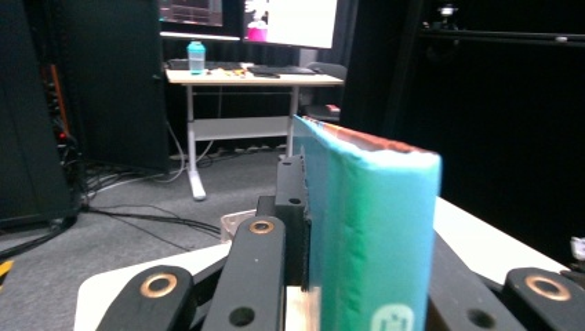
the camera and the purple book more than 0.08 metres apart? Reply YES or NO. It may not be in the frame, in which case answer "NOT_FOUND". NOT_FOUND
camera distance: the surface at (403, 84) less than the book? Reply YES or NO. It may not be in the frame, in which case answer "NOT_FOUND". NO
